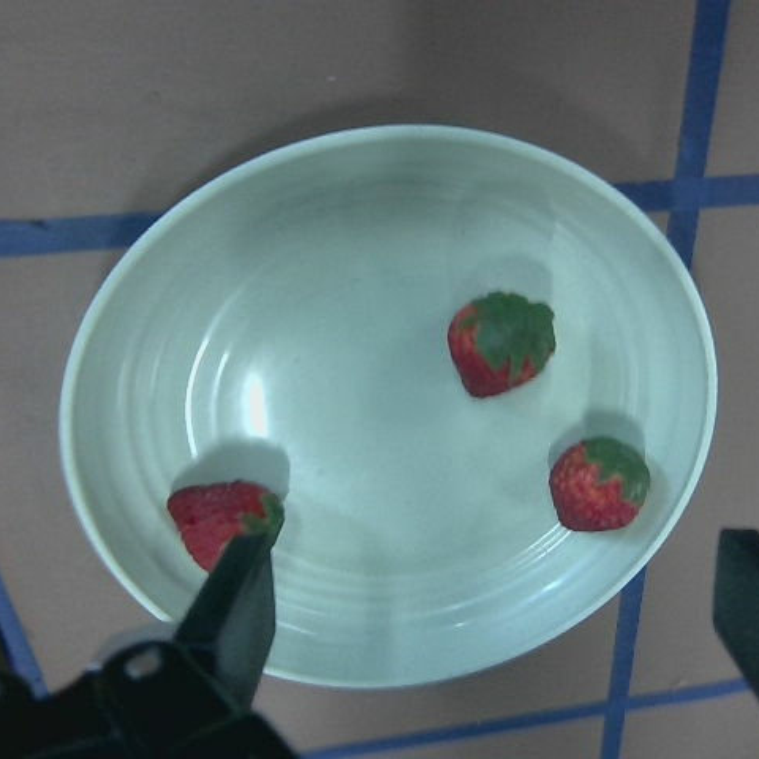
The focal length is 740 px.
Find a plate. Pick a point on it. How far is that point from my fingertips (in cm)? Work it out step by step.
Where the fingertips would meet: at (492, 556), depth ≈ 15.9 cm
Plate: at (260, 340), depth ≈ 22.1 cm
Ahead = object depth - fingertip depth = 22.1 - 15.9 = 6.2 cm
Right of the fingertips ≈ -6.5 cm
Down from the fingertips ≈ -5.0 cm
Total distance = √(ahead² + right² + down²) = √(6.2² + (-6.5)² + (-5.0)²) = 10.3 cm
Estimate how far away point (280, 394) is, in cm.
23.2
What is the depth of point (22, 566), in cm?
25.4
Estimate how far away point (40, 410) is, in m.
0.228
